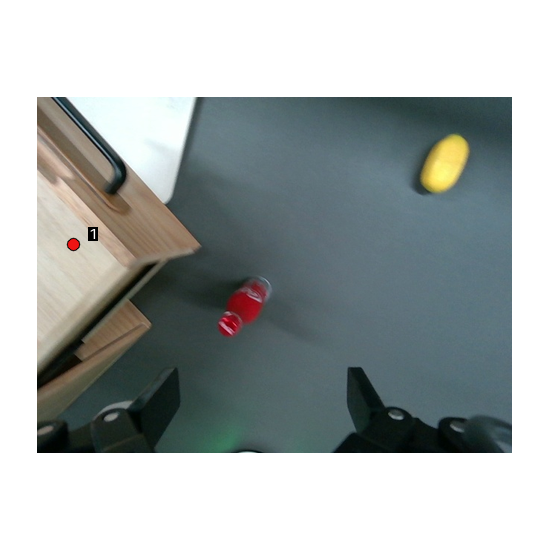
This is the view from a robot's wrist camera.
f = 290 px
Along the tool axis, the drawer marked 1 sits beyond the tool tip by 4.2 inches.
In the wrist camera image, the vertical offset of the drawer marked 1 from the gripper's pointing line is 2.7 inches up.
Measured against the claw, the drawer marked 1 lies left.
